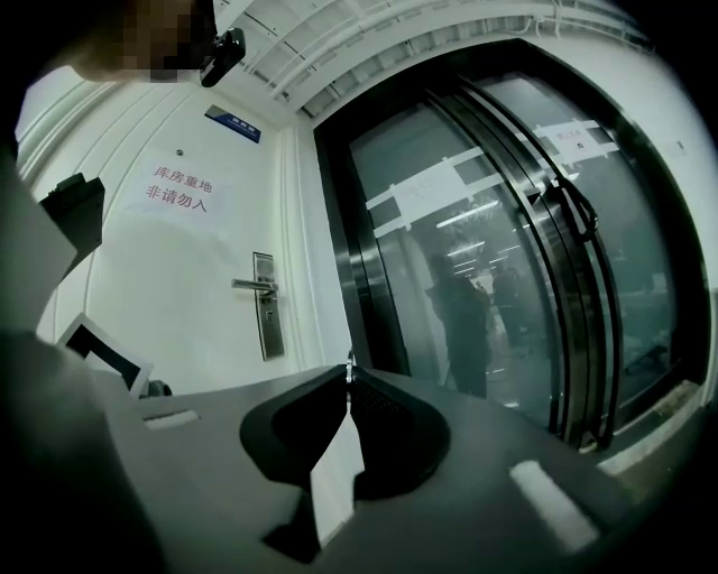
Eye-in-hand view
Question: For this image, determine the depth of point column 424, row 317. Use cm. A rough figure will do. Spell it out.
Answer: Sixty-nine centimetres

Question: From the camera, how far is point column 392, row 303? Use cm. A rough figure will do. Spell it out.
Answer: Seventy-six centimetres

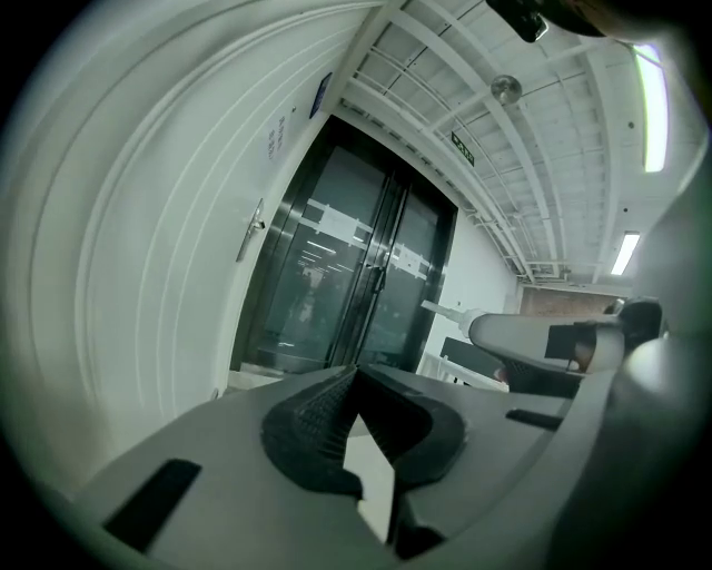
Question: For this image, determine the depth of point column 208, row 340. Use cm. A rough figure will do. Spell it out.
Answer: Fifty-eight centimetres

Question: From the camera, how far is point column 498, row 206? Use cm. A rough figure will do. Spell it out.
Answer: One hundred sixty-one centimetres

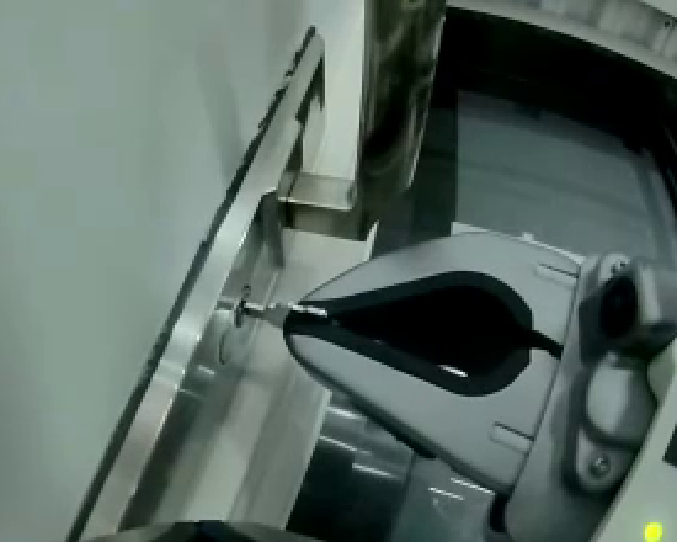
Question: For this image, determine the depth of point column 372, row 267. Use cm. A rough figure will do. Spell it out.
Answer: Seventeen centimetres

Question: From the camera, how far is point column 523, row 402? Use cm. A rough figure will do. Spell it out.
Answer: Twelve centimetres

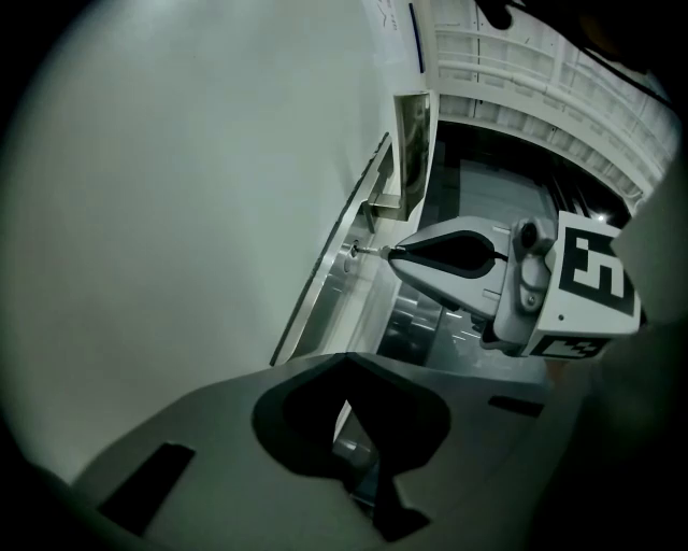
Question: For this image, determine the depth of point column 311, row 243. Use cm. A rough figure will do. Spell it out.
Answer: Thirteen centimetres

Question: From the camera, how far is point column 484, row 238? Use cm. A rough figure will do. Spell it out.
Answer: Eleven centimetres

